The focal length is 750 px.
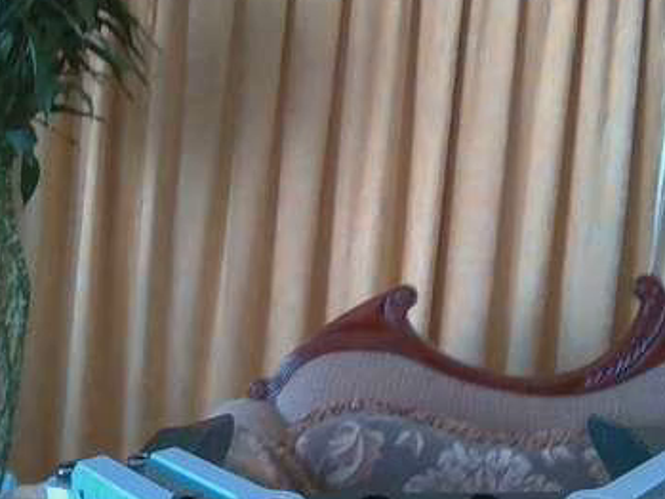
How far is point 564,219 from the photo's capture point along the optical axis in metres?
2.226

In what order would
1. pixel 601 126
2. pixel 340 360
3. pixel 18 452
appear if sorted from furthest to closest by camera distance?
pixel 18 452 > pixel 601 126 > pixel 340 360

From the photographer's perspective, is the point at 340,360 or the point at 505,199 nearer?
the point at 340,360

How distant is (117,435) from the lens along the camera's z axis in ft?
8.025

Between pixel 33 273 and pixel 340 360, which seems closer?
pixel 340 360

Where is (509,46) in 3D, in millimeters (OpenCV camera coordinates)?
(529, -605, 2213)

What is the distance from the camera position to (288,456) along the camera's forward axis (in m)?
1.496

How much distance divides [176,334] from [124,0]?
1049 millimetres

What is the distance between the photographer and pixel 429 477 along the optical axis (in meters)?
1.455

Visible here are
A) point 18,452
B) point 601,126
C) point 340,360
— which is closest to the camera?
point 340,360

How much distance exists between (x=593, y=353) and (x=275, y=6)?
4.688 ft

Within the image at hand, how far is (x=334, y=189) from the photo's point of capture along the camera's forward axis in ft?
7.693

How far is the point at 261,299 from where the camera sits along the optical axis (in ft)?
7.861

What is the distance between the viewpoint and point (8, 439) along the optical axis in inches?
72.52

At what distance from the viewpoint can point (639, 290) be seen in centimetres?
168.5

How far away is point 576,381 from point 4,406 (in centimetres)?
133.9

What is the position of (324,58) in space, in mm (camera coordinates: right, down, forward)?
(-21, -589, 2316)

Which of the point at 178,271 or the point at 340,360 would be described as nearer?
the point at 340,360

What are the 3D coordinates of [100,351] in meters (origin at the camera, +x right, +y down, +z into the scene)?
(-0.740, 0.326, 2.435)

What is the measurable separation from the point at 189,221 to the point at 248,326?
38.0 cm

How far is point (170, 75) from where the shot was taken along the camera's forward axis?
2380 millimetres

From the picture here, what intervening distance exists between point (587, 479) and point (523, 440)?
5.78 inches

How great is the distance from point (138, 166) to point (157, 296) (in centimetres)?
41.4
